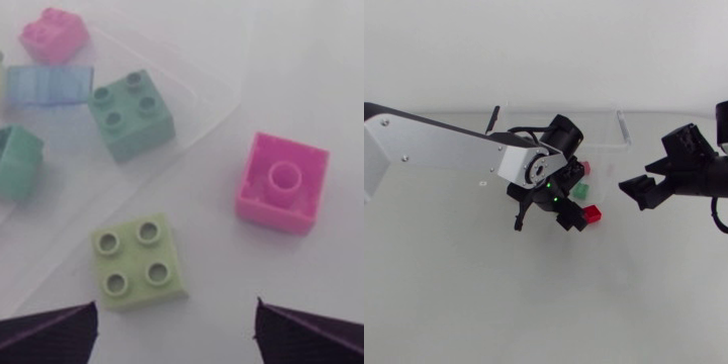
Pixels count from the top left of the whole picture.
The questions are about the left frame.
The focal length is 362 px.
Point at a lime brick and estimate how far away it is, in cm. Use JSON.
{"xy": [139, 261], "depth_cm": 13.4}
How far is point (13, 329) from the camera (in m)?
0.07
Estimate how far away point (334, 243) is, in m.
0.14
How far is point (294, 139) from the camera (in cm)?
16.2
